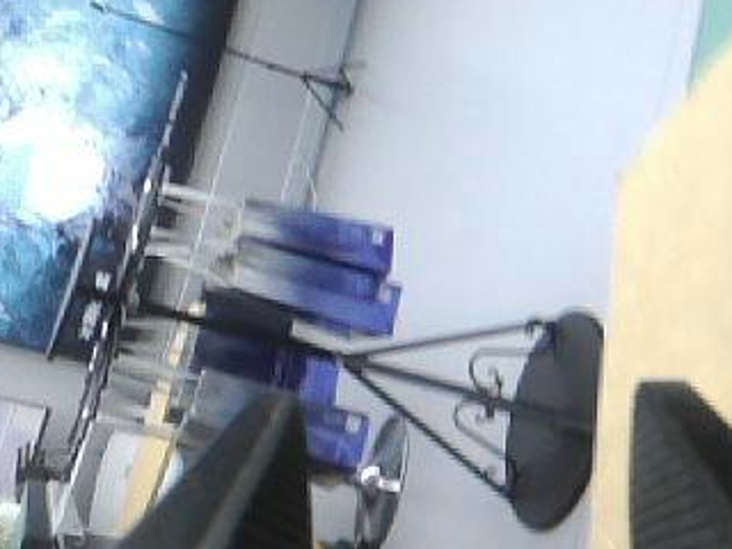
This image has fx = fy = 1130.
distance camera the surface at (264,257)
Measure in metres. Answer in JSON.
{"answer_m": 2.51}
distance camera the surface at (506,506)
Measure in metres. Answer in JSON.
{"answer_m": 2.98}
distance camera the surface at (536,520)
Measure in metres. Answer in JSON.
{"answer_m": 2.75}
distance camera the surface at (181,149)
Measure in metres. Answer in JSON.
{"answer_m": 5.87}
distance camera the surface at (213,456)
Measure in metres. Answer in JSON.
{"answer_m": 0.10}
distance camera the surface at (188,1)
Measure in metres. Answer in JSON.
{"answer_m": 6.09}
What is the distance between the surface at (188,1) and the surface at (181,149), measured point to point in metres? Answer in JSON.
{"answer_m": 0.86}
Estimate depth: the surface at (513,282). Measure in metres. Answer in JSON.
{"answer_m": 3.19}
